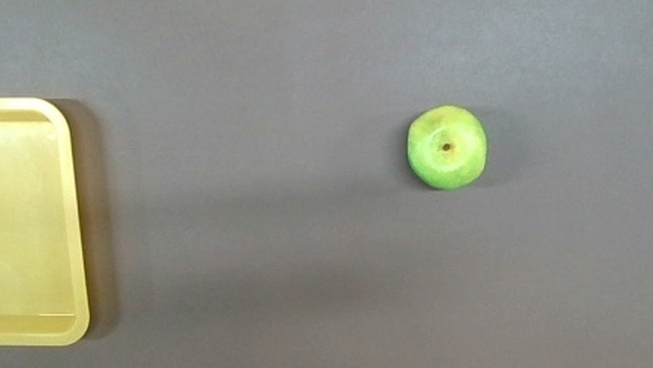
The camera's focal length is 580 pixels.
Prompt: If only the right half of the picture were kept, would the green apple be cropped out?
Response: no

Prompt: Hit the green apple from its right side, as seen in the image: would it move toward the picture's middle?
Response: yes

